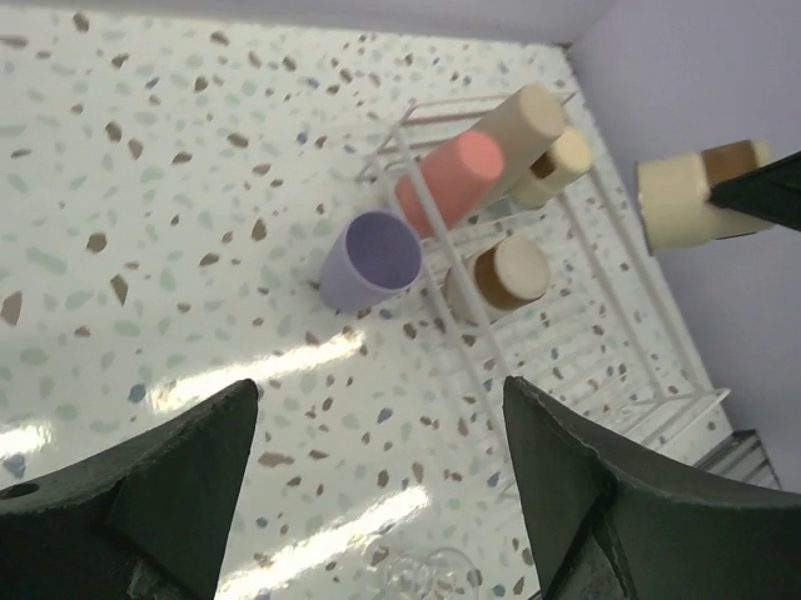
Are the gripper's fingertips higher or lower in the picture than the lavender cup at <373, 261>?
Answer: lower
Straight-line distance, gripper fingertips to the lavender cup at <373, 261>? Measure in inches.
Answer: 13.8 inches
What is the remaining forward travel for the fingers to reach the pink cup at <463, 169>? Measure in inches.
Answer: 11.9 inches
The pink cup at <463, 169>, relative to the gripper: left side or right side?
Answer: right
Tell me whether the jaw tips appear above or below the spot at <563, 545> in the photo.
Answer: above
